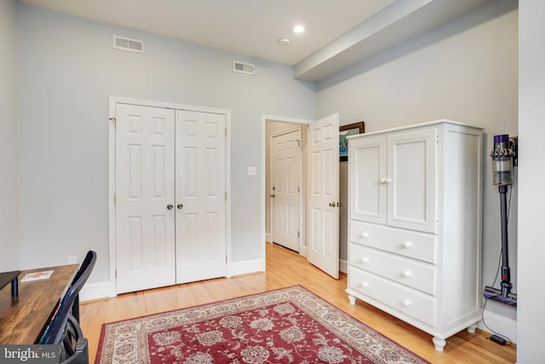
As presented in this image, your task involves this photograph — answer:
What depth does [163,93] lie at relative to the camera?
3.19 m

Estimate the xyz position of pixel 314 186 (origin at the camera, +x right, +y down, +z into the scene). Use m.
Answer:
(0.60, 0.06, 3.91)

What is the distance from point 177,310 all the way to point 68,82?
2494mm

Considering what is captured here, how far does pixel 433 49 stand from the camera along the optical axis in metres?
2.66

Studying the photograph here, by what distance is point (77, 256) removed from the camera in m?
2.81

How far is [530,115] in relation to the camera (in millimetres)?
1676

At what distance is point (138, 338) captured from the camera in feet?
7.11

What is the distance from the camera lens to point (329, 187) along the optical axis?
11.8 ft

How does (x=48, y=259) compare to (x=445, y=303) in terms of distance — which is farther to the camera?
(x=48, y=259)

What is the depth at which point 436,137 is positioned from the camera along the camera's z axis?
205 cm

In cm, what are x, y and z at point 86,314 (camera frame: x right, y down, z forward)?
(-174, 123, 259)

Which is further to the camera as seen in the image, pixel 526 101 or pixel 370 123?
pixel 370 123

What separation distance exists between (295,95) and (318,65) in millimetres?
616

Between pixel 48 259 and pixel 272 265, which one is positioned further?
pixel 272 265

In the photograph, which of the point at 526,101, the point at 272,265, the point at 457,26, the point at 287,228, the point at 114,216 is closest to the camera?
the point at 526,101

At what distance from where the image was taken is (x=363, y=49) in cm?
309

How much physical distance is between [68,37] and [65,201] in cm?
163

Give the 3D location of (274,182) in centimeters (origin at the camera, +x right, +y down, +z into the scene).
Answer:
(4, 0, 542)

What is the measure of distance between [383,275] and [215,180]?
2.17 metres

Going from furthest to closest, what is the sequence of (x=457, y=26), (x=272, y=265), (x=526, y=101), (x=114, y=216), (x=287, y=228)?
(x=287, y=228), (x=272, y=265), (x=114, y=216), (x=457, y=26), (x=526, y=101)

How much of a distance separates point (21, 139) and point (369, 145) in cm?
324

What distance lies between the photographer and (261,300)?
2.86 meters

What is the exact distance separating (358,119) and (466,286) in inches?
84.1
